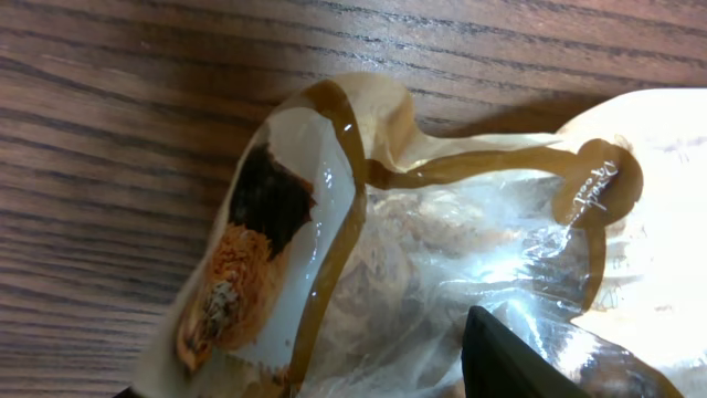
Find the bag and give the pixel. column 365, row 254
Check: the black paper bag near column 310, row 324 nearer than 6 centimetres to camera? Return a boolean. not visible
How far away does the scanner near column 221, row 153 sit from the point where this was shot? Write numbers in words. no scanner in this image
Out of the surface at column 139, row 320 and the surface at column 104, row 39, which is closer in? the surface at column 104, row 39
